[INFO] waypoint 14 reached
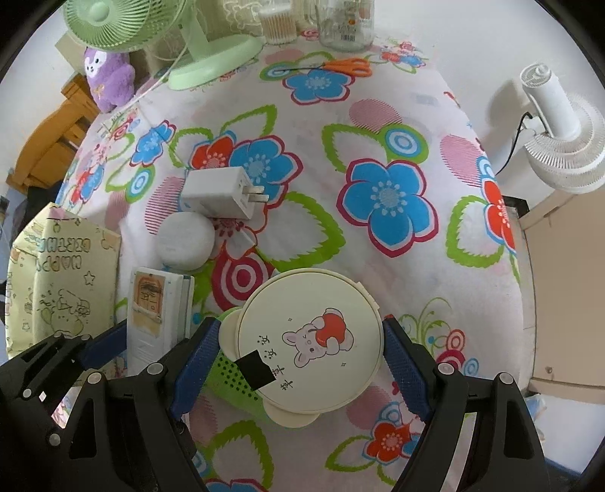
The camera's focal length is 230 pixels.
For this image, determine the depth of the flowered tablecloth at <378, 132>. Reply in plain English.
It's roughly 18.5 cm from the lens.

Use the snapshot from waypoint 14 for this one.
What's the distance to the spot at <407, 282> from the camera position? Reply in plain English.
Its depth is about 15.0 cm.

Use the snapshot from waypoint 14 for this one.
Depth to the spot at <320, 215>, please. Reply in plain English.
The spot at <320, 215> sits about 17.0 cm away.

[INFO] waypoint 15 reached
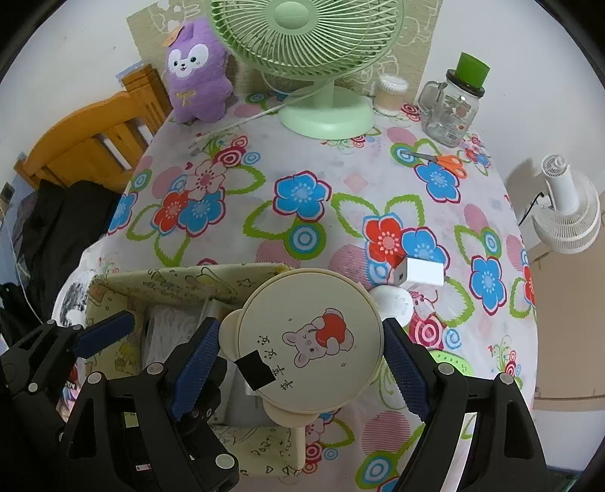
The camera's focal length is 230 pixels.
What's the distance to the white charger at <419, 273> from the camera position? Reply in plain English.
I'd say 21.6 cm.

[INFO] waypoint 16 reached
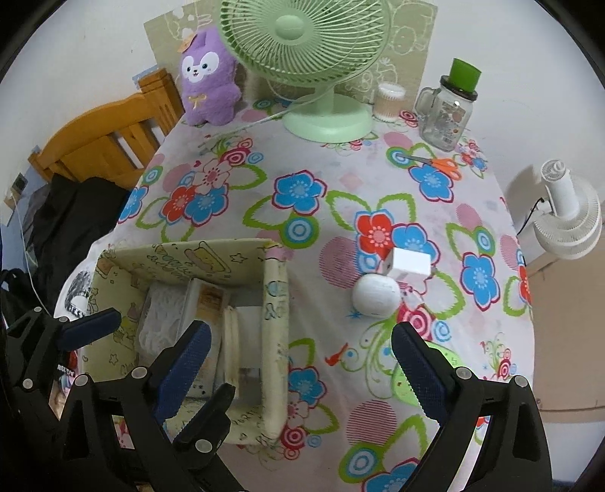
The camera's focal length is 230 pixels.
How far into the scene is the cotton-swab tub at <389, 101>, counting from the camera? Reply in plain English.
I'd say 34.5 cm.

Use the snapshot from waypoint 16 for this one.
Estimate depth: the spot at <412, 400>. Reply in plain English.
Somewhere near 19.7 cm.

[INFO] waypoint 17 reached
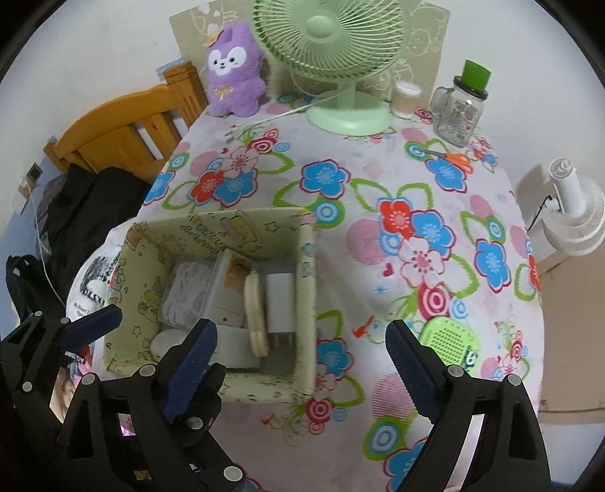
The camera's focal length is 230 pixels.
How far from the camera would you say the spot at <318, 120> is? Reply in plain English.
Roughly 38.4 cm.

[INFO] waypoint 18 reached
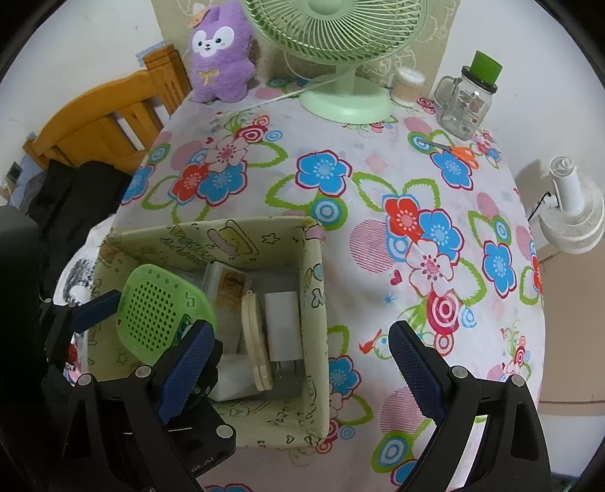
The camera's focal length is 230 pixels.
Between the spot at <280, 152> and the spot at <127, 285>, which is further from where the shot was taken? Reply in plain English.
The spot at <280, 152> sits farther back.

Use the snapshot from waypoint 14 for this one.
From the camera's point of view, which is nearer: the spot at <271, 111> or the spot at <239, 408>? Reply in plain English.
That's the spot at <239, 408>.

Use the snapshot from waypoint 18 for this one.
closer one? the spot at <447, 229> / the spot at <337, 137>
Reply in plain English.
Should be the spot at <447, 229>.

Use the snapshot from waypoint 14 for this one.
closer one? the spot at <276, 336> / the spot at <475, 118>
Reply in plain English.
The spot at <276, 336> is closest.

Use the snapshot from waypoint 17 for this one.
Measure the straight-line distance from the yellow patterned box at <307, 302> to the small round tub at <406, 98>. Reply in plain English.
Approximately 45.3 cm.

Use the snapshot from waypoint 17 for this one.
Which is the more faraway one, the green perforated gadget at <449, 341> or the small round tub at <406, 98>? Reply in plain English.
I think the small round tub.

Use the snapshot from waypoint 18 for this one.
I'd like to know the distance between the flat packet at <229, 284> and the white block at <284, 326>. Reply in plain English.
Best guess: 6.3 cm.

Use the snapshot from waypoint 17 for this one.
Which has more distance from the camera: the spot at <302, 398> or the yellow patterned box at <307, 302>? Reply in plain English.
The yellow patterned box at <307, 302> lies farther out.

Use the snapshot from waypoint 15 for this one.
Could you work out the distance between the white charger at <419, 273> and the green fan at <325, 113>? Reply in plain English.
Estimated: 29.2 cm.

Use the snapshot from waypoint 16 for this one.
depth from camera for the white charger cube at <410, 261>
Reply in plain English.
Approximately 22.9 cm.

